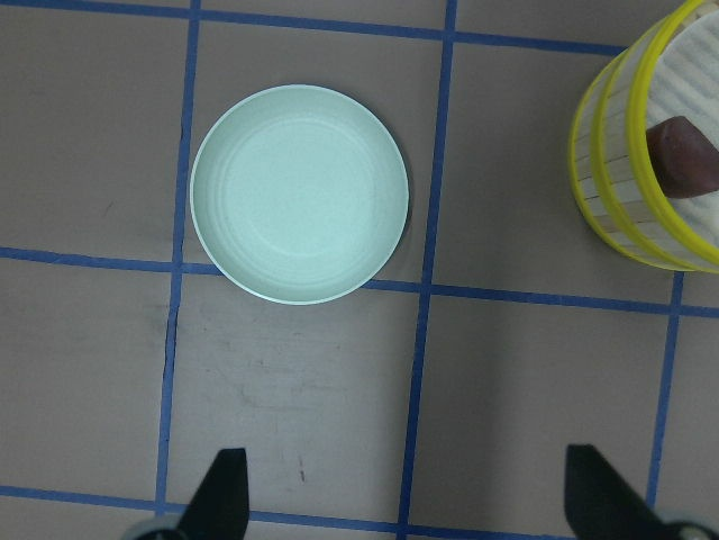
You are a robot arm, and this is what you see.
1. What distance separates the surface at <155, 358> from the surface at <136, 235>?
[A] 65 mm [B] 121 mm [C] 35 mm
[B] 121 mm
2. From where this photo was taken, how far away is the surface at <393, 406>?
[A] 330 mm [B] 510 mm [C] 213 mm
[B] 510 mm
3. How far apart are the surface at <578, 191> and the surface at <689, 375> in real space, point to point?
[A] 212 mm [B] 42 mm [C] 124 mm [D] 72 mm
[A] 212 mm
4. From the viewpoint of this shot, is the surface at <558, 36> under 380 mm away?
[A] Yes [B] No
[B] No
